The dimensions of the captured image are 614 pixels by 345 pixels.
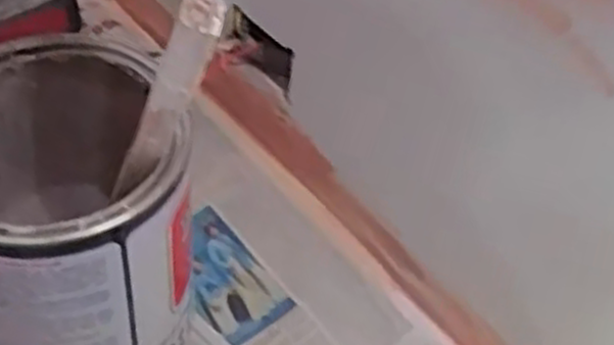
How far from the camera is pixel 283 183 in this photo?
0.73m

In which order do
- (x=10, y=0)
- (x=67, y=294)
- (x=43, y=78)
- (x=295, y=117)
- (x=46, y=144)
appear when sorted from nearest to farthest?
(x=10, y=0), (x=67, y=294), (x=43, y=78), (x=46, y=144), (x=295, y=117)

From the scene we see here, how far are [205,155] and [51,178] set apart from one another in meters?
0.16

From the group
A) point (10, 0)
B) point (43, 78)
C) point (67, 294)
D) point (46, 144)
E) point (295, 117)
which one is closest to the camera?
point (10, 0)

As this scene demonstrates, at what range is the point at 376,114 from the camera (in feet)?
1.96

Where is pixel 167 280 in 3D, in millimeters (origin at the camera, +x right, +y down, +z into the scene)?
(-86, 66, 499)

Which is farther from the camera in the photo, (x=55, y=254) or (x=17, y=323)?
(x=17, y=323)

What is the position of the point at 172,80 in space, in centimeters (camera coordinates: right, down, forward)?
(-6.8, -4.6, 40.1)

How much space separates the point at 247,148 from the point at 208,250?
0.402ft

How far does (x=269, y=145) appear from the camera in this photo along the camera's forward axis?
0.75m

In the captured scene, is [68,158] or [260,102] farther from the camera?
[260,102]

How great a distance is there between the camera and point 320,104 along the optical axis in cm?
64.3

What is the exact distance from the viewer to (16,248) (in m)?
0.42

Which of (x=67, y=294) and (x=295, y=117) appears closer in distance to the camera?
(x=67, y=294)

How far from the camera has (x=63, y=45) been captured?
0.51 m

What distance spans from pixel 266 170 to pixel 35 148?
21.6 centimetres

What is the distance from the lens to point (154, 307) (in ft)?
1.67

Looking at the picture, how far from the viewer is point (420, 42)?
1.712 ft

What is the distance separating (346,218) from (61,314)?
0.29 m

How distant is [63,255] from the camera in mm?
427

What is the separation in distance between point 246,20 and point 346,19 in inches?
5.32

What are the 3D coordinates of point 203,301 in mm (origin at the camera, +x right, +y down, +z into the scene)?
(-81, 101, 640)

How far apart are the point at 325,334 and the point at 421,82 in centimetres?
21.1
